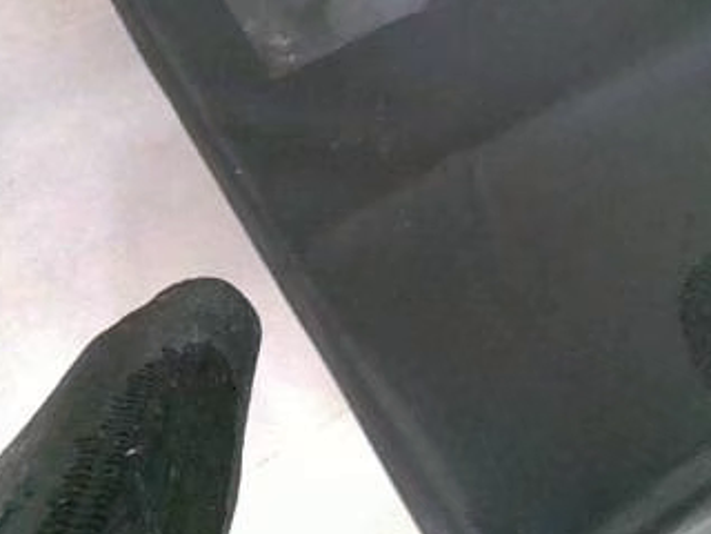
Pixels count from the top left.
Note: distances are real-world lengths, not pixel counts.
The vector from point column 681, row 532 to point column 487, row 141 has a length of 4 inches.
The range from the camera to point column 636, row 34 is 9 inches.
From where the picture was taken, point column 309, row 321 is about 8 inches away.
